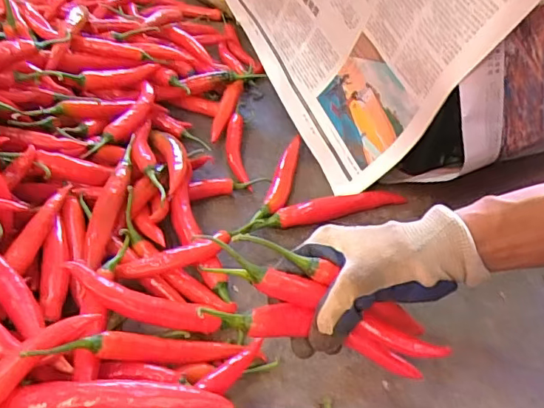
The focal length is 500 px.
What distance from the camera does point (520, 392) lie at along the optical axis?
15.42 inches

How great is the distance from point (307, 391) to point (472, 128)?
10.14 inches

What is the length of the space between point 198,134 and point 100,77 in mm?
124

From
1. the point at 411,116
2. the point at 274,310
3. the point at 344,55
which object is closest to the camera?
the point at 274,310

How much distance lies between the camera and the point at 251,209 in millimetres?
519

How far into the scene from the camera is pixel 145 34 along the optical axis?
2.095 feet

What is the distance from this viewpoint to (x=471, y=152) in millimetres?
444

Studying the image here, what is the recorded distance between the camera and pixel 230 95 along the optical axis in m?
0.62

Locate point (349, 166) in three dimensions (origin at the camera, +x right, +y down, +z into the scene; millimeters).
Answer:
(82, -39, 532)

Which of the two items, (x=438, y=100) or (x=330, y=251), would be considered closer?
(x=330, y=251)

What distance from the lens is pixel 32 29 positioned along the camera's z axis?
1.972ft

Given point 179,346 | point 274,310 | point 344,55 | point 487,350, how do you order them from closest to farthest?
point 274,310 → point 179,346 → point 487,350 → point 344,55

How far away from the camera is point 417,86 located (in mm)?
462

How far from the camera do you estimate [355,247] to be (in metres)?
0.33

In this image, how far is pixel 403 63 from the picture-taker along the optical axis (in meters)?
0.47

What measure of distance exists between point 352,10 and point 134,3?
0.43 m

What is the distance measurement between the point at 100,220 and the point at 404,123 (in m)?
0.29

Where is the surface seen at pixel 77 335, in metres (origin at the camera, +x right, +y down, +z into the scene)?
(-0.126, 0.085, 0.327)

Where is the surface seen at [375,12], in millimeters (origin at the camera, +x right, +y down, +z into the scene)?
(101, -186, 492)

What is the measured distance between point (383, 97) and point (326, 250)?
21.9 cm

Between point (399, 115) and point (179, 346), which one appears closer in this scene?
point (179, 346)

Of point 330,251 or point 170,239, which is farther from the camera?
point 170,239

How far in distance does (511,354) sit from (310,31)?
0.39m
